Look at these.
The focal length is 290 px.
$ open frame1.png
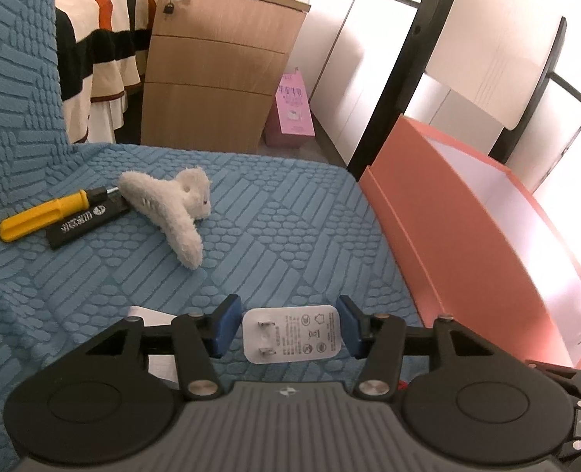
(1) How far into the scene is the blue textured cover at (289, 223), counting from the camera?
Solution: ~29.2 cm
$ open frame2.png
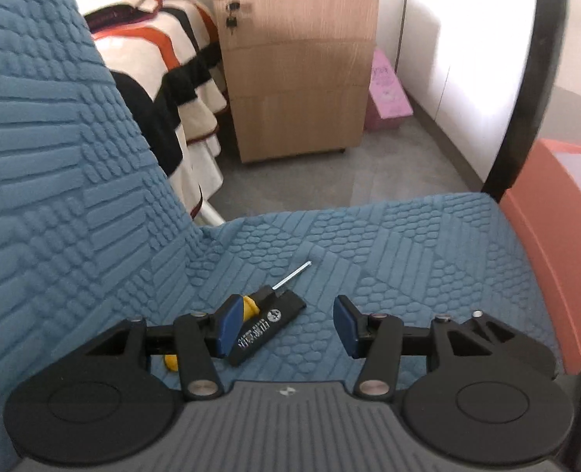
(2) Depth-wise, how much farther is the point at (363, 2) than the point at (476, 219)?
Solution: ~22.8 cm
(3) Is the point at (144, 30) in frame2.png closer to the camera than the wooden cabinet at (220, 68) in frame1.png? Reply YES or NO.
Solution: YES
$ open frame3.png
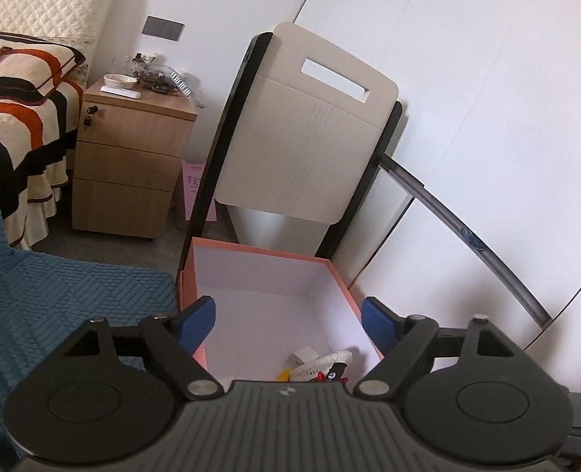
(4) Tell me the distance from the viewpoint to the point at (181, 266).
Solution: ~56.4 cm
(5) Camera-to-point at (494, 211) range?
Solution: ~40.2 cm
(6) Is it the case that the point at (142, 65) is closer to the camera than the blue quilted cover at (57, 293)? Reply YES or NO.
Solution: NO
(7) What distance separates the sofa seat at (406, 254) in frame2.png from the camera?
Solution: ~28.0 cm
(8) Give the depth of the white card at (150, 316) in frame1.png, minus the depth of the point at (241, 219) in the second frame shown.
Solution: -14.6 cm
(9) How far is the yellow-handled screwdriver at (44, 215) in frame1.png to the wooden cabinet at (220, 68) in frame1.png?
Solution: ~70.2 cm
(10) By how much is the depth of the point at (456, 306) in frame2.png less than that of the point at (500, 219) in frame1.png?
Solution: 20.5 cm
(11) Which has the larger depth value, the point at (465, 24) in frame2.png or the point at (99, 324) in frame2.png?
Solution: the point at (465, 24) in frame2.png
